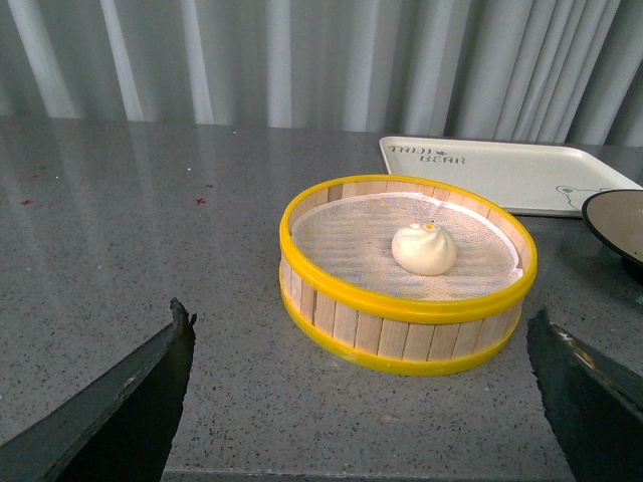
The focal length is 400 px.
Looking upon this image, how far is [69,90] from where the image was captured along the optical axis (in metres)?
0.763

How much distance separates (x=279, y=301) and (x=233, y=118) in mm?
558

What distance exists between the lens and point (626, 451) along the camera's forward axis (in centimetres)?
7.2

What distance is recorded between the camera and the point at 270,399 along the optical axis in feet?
0.893

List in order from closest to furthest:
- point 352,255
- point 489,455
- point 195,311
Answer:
point 489,455, point 195,311, point 352,255

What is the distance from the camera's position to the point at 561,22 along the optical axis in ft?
2.173

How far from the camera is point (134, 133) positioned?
0.737m

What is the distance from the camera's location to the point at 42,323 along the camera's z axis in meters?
0.321

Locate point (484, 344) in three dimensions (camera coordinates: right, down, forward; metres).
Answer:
(0.121, 0.072, 0.296)

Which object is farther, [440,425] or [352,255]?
[352,255]

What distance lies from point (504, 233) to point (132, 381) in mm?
373

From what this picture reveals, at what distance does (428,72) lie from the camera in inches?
28.74

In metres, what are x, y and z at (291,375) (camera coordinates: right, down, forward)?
(-0.021, 0.093, 0.290)

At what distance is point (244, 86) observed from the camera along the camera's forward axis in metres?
0.777

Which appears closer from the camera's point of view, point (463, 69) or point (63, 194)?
point (63, 194)

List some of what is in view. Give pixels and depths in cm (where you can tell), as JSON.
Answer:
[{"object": "cream-white bun", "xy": [424, 248], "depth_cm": 34.3}, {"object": "round yellow-rimmed wooden steamer basket", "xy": [402, 342], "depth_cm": 27.9}, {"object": "empty cream tray", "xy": [512, 171]}]

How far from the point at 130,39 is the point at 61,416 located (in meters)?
0.813

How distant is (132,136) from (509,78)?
0.693 m
